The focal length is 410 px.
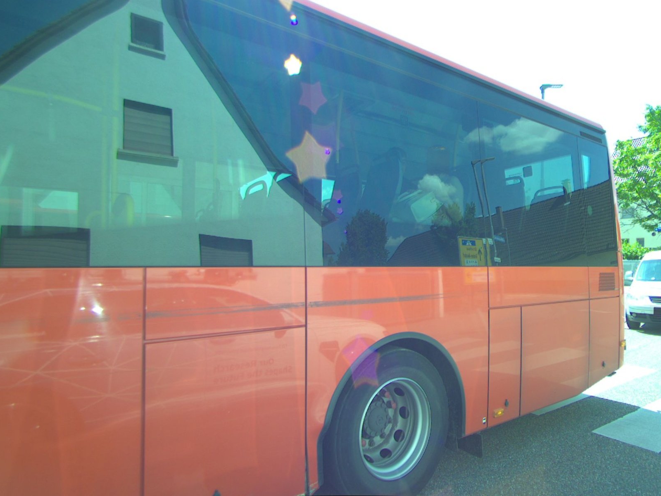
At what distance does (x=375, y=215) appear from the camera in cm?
266

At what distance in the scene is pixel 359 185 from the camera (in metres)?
2.87

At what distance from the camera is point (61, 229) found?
148 centimetres

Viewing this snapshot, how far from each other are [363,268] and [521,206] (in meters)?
1.80

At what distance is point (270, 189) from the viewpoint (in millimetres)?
2103

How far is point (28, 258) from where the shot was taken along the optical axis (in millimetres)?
1530

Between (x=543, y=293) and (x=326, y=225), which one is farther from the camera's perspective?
(x=543, y=293)

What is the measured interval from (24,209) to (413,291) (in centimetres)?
194

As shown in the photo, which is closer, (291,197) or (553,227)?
(291,197)

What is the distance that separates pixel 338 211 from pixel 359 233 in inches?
7.2

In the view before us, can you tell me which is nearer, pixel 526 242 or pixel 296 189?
pixel 296 189

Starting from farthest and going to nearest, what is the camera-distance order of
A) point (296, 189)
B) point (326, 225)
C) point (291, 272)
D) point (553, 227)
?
point (553, 227) > point (296, 189) > point (326, 225) > point (291, 272)

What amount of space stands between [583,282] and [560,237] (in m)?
0.56

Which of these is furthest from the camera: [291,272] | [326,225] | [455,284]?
[455,284]

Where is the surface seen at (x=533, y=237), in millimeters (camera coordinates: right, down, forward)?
(1640, -86, 3198)

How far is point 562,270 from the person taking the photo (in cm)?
354

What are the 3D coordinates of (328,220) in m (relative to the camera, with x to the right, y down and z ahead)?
(-0.01, -0.14, 2.19)

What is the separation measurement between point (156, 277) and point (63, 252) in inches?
13.2

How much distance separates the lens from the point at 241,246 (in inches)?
76.3

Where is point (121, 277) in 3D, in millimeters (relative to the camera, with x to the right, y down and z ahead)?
(-818, 113, 1643)

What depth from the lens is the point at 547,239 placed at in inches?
134

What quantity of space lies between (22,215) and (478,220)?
8.79ft

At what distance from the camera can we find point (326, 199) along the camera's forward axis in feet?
7.72
